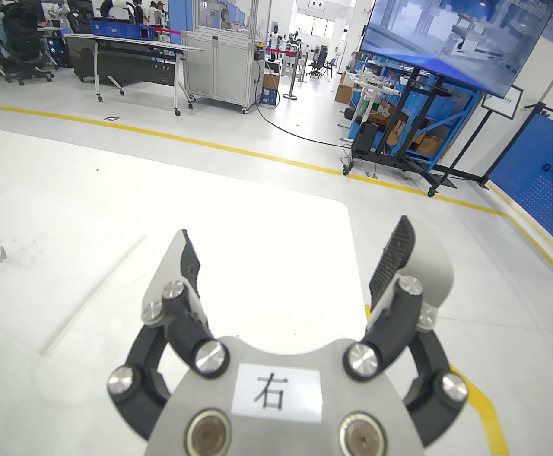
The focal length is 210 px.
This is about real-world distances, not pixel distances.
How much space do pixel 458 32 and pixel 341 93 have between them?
350.3cm

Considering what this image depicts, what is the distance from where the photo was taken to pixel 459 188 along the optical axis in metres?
2.369

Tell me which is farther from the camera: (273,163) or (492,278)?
(273,163)

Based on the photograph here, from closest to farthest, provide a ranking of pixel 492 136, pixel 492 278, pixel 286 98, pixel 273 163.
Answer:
1. pixel 492 278
2. pixel 273 163
3. pixel 492 136
4. pixel 286 98

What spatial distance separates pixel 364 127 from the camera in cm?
208.0

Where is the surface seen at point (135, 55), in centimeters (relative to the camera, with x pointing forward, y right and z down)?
(238.8, -182.0, -204.9)

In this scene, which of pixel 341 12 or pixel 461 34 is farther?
pixel 341 12

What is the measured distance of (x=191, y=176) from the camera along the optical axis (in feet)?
1.558

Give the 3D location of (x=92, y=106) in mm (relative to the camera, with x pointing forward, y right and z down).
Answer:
(2369, -2350, -1395)

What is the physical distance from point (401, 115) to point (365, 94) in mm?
757

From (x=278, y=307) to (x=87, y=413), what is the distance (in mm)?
239

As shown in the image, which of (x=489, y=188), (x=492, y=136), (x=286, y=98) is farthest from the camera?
(x=286, y=98)

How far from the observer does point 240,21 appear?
259.1 centimetres

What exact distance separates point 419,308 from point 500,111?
9.777 feet

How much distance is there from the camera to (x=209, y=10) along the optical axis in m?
2.499

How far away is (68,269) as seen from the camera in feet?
0.887

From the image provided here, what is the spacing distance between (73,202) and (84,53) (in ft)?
13.208

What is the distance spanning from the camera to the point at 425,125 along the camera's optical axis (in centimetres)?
236.9

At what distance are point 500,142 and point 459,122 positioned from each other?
2.142 ft

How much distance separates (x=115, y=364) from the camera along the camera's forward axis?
211 millimetres

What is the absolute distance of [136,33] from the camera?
215.3 cm

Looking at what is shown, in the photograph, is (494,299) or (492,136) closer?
(494,299)

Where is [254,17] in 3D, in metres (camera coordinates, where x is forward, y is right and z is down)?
(2.417, -0.316, -2.497)
